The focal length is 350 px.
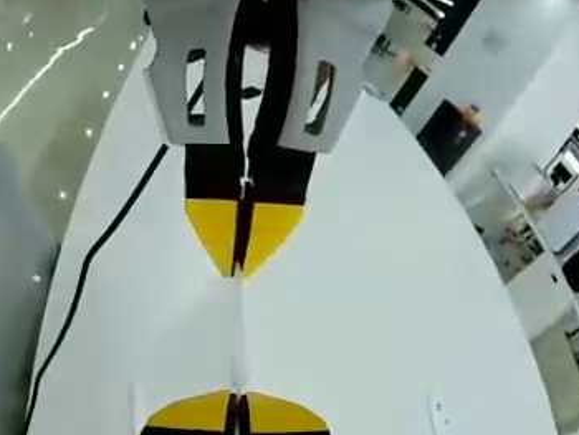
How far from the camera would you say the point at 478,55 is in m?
2.640

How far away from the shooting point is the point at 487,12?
2.617 m

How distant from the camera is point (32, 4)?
291.6cm

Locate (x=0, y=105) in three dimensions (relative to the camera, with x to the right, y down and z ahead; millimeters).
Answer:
(-2032, -854, 1791)

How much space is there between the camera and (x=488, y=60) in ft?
8.331

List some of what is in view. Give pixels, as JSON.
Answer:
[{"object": "black cable", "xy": [85, 270]}]

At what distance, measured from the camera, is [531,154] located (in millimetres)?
2585

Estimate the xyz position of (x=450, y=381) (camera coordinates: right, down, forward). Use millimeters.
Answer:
(317, 301, 562)

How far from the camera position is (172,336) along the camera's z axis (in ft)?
1.225

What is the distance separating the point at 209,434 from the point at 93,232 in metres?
0.406

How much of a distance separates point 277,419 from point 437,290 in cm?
74.0

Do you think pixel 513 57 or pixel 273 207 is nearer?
pixel 273 207

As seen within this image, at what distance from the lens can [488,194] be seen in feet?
9.144

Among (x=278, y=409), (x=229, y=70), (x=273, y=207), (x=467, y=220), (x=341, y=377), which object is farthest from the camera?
(x=467, y=220)

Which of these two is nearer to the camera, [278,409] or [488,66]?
[278,409]

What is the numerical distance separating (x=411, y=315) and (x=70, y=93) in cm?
277.0

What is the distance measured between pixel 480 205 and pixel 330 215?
2.736 meters

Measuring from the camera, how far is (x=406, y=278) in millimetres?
701
